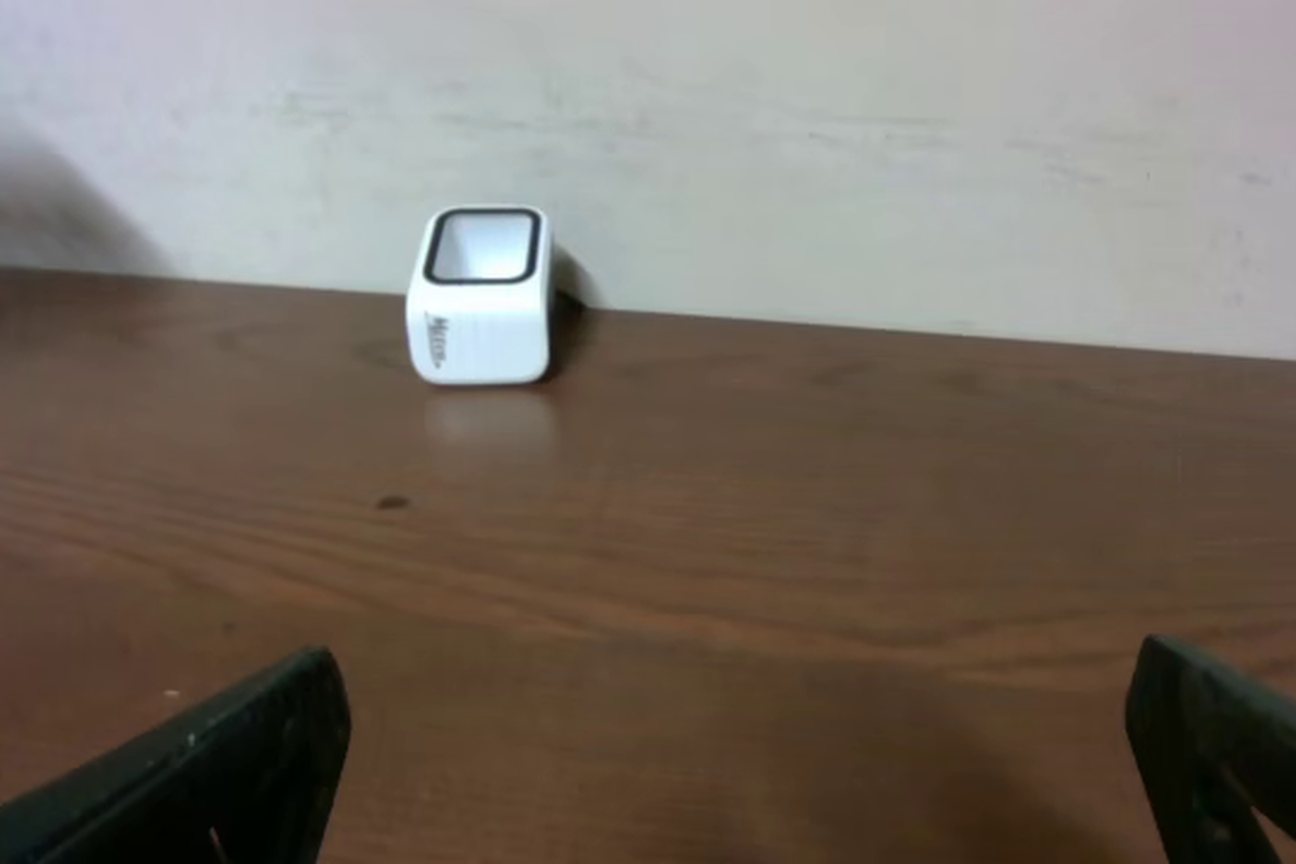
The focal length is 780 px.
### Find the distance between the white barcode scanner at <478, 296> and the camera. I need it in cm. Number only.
47.7

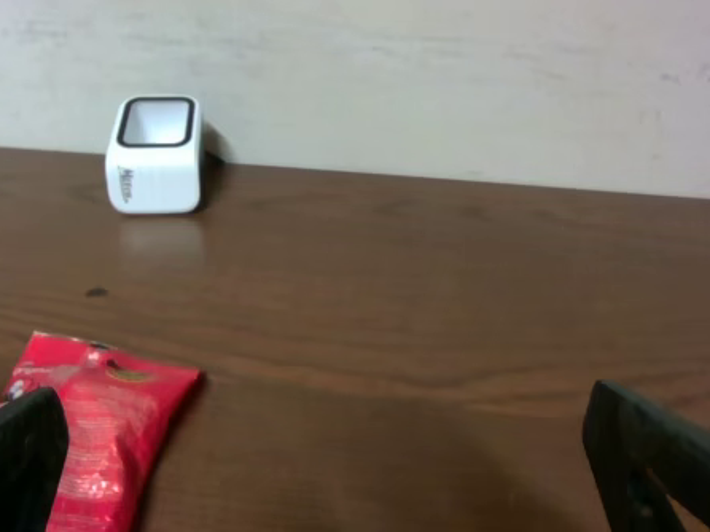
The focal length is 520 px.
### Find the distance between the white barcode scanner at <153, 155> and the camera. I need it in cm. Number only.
47.8

